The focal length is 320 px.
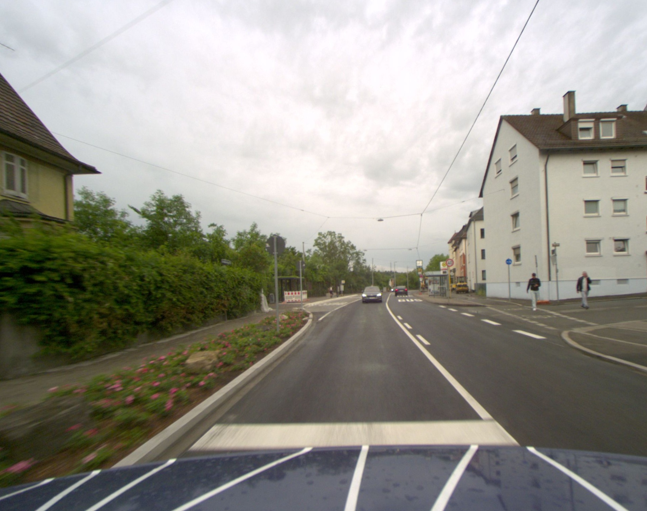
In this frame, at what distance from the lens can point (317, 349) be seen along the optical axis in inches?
327

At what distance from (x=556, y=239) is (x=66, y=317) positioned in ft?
78.6

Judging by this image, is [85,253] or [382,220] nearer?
[85,253]

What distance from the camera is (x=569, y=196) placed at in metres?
19.5

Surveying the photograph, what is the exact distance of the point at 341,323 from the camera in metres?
13.7

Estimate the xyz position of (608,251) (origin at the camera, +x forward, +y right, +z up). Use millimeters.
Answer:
(18891, 18745, 353)

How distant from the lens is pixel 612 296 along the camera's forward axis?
57.9 feet

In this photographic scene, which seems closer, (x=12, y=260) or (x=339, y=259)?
(x=12, y=260)

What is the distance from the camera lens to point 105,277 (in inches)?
322

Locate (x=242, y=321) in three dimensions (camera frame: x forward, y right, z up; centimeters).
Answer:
(1558, -370, -315)

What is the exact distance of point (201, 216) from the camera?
21403 millimetres

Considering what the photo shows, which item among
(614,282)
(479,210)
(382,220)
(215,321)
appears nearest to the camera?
(215,321)

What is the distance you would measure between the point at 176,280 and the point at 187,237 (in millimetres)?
8316

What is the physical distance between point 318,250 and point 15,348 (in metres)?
64.2

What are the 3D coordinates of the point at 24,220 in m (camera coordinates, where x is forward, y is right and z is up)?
(13.22, -10.47, 1.15)

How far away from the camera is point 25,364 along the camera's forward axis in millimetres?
6759

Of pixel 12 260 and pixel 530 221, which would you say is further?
pixel 530 221

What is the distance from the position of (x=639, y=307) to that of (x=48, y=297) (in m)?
20.3

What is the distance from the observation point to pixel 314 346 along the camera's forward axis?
884cm

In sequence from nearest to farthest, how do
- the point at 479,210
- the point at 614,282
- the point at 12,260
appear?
the point at 12,260, the point at 614,282, the point at 479,210

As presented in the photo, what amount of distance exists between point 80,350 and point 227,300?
24.5 ft

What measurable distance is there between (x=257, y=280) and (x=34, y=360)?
11195 mm

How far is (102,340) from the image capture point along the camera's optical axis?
830cm
